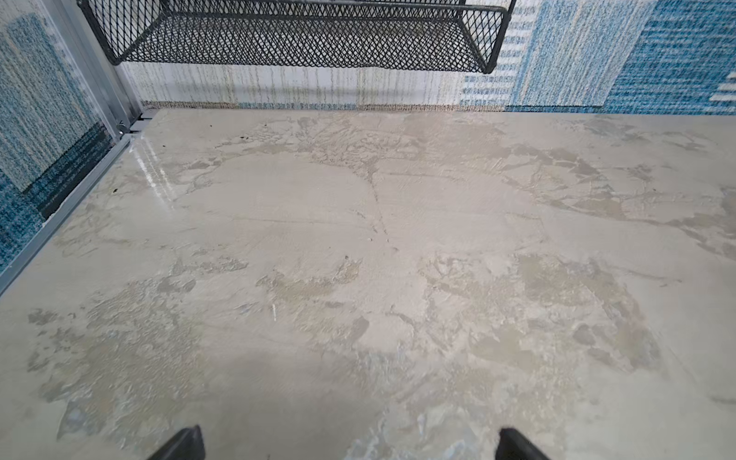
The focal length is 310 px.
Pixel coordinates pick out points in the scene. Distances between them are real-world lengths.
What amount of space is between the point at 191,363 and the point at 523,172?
316mm

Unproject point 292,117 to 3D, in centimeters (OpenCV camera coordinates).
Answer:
(-9.1, -12.4, 36.6)

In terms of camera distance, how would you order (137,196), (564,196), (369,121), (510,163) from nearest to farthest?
(137,196)
(564,196)
(510,163)
(369,121)

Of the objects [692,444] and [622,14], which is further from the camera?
[622,14]

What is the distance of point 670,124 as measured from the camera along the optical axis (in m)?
0.40

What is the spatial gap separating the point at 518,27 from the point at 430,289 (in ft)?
1.08

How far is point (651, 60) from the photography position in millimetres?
412

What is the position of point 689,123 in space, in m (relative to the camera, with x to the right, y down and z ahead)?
(0.382, -0.117, 0.397)

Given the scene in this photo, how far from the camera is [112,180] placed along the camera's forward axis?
0.28 metres

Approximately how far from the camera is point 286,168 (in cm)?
30.1

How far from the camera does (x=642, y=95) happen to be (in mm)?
439

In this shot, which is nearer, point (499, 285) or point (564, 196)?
point (499, 285)

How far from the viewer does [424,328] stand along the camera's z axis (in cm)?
19.7

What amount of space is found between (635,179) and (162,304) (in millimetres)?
419

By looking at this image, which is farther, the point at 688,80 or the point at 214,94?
the point at 688,80

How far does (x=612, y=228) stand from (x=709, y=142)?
21.9 cm

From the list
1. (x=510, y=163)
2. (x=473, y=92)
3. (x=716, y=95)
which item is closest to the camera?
(x=510, y=163)

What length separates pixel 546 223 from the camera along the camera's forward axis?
0.27m

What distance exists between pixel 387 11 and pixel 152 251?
0.32m

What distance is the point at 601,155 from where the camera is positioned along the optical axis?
34.2cm

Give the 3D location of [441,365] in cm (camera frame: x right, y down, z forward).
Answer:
(4.1, 7.4, 18.1)

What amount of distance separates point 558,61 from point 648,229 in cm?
23.6

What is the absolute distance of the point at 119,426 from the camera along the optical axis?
0.15 metres
